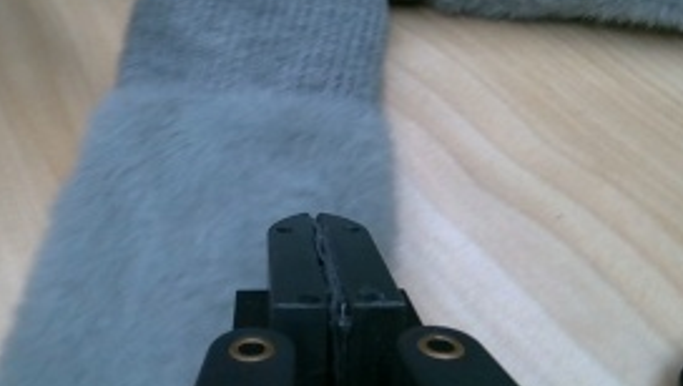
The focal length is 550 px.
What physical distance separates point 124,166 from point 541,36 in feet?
0.491

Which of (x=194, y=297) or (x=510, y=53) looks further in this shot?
(x=510, y=53)

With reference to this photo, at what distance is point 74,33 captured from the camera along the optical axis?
0.206 meters

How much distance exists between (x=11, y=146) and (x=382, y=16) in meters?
0.135

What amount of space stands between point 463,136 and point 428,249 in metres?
0.042

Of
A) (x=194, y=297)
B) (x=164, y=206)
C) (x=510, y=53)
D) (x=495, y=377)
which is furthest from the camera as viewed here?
(x=510, y=53)

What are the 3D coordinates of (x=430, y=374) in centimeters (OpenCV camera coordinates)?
(1.0, 2.1, 6.5)

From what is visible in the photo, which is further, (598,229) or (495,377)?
(598,229)

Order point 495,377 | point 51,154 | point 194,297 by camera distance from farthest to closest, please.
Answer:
point 51,154
point 194,297
point 495,377

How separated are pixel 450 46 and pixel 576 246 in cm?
8.3

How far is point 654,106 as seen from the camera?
18.9cm

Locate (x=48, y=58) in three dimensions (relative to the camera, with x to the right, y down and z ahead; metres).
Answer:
(-0.112, -0.052, 0.198)

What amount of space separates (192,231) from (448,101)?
0.096 meters

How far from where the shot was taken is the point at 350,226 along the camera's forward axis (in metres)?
0.101

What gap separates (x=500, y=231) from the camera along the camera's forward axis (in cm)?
16.3

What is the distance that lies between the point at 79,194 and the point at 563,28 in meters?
0.174

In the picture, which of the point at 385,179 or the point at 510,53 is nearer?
the point at 385,179

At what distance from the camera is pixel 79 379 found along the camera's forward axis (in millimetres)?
114

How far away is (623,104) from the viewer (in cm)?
18.9

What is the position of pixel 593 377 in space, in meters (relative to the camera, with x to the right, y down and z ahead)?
(0.062, 0.046, 0.142)

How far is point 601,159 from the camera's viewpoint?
177mm

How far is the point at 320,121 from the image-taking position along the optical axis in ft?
0.562

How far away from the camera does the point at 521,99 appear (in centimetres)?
18.9
